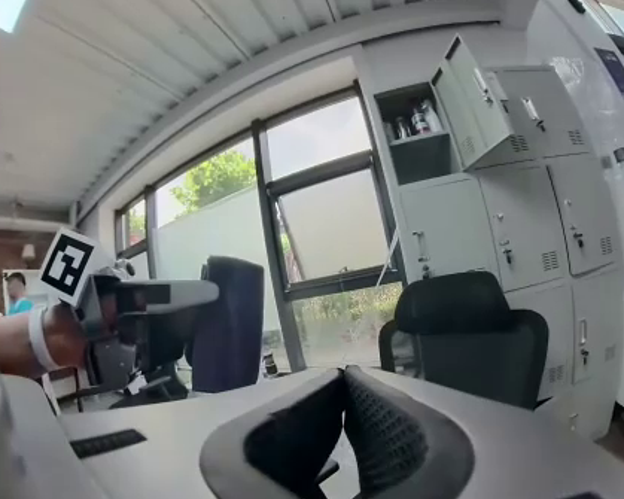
Determine whether the point at column 466, row 139 or the point at column 280, row 87 is closer to the camera.
The point at column 466, row 139.
Which of the point at column 505, row 322 and the point at column 221, row 240 is at the front, depth-wise?
The point at column 505, row 322.
Where in the image can you see a chair? Answer 'skip' if you can't see it.
column 465, row 334
